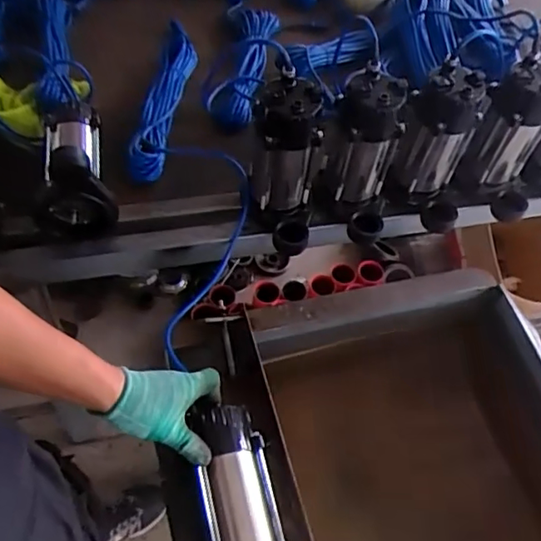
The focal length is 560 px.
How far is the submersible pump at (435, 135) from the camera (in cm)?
91.5
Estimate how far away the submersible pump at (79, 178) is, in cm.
87.3
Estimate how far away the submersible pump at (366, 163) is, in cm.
88.1
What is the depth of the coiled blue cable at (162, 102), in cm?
102.0
